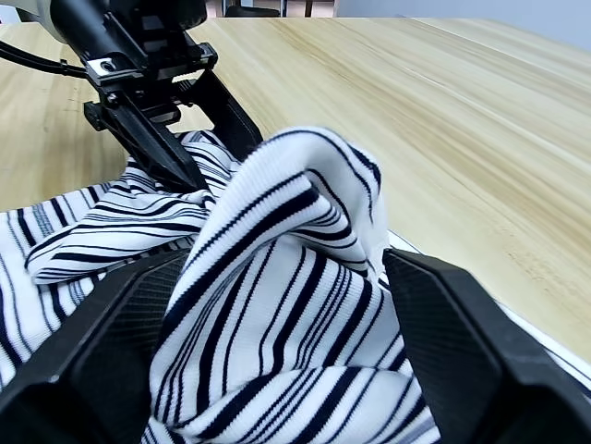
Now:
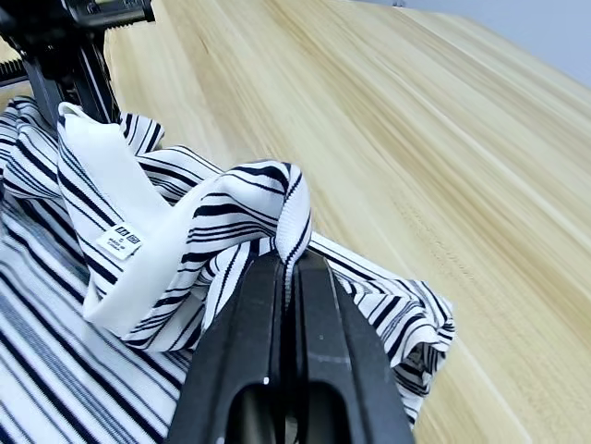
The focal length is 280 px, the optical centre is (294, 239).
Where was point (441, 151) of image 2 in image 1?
[538, 171]
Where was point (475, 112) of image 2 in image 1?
[551, 117]
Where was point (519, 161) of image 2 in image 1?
out of view
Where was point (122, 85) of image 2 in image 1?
hidden
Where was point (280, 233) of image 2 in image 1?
moved
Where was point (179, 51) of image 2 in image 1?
hidden
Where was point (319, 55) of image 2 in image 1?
[351, 75]
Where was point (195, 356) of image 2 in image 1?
on the gripper
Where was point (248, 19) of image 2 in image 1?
[266, 49]
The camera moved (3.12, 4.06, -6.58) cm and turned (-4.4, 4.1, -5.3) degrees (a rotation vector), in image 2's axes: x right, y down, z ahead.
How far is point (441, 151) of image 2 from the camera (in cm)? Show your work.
In image 1: (538, 171)
Lens distortion: small
Corrected for the turn = (538, 171) rotated by (4.4, -4.1, 5.3) degrees = (515, 174)
Disparity in x = 515 - 441 = 74 px
Pixels from centre = 515 - 294 = 221 px
Depth = (focal length * move right - pixels from centre * move ahead) / disparity = (280 * 3.12 - 221 * (-6.58)) / 74 = (873.6 - (-1454.18)) / 74 = 2327.78 / 74 = 31.5 cm
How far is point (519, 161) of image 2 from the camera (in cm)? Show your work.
In image 1: out of view, so can't triangulate
Depth by eye: about 32.9 cm
